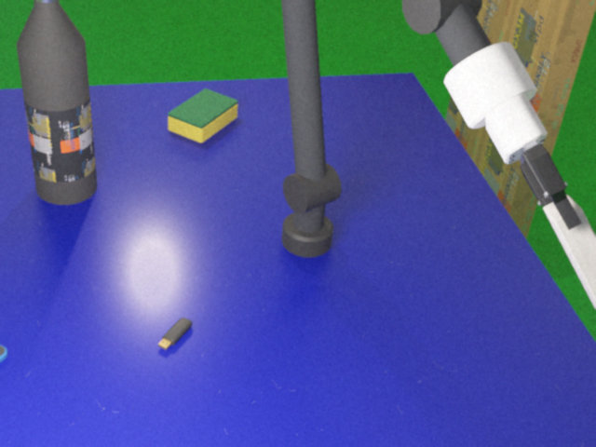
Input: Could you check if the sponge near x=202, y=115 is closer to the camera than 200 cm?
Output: yes
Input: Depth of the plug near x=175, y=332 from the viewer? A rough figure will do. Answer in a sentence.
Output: The camera is 104 cm from the plug near x=175, y=332.
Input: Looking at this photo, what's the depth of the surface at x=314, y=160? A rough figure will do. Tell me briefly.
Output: About 111 cm from the camera.
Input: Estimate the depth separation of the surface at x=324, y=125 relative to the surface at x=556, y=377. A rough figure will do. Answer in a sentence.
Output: Depth difference is 43 cm.
